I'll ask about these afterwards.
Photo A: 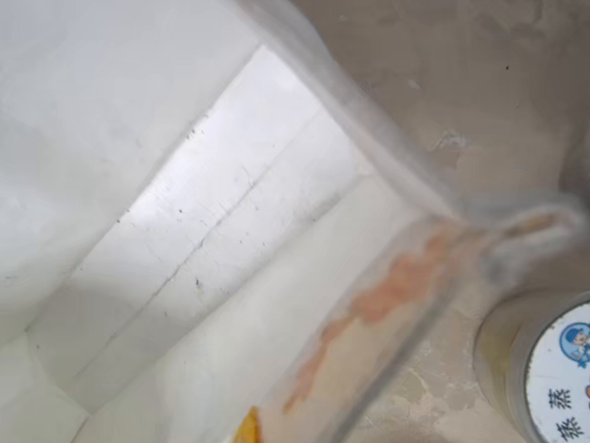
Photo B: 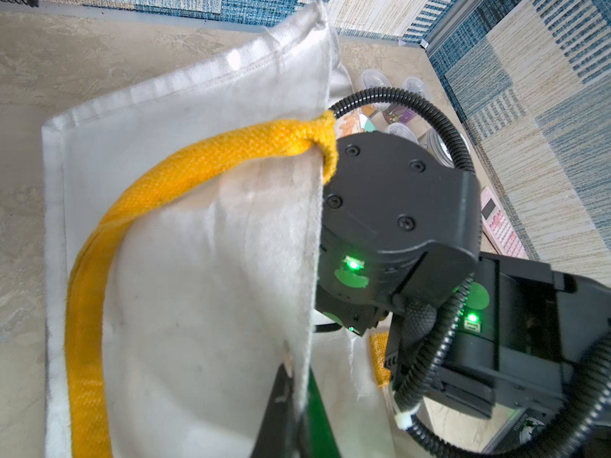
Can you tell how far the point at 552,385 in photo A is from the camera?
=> Around 18.7cm
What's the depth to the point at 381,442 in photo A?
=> Around 27.3cm
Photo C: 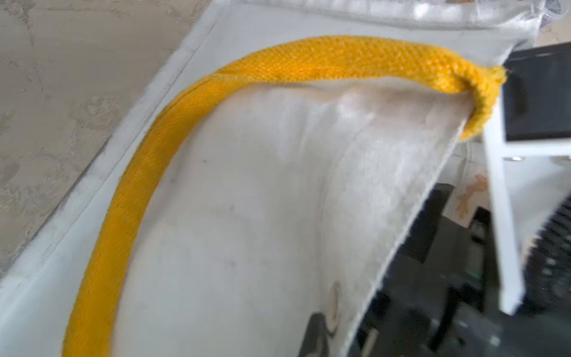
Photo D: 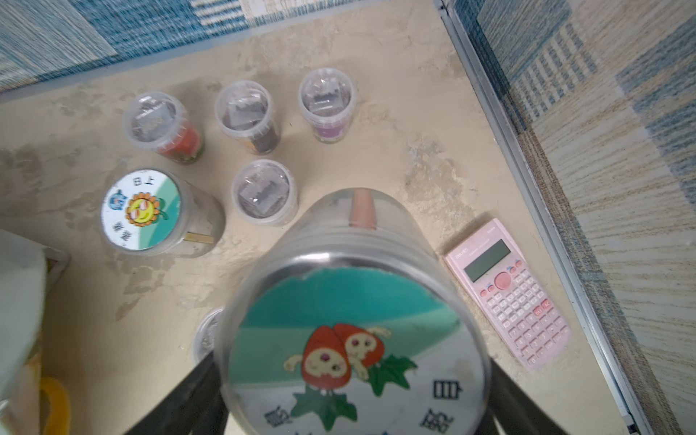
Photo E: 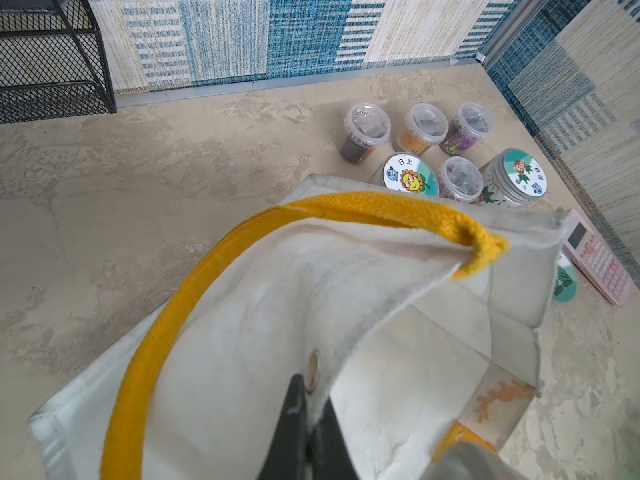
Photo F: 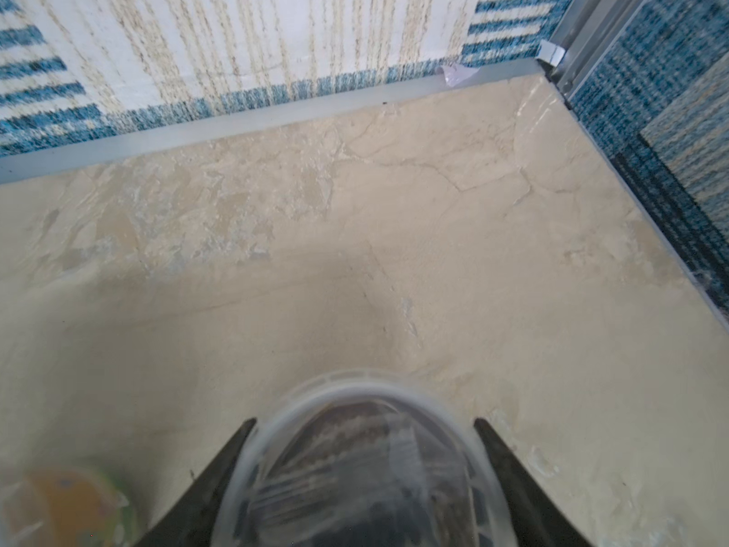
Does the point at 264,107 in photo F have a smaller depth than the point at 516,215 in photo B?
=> Yes
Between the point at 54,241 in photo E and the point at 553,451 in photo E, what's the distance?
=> Around 67.3cm
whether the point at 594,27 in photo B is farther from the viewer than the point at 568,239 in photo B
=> No
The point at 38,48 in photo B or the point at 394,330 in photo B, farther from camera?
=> The point at 38,48 in photo B
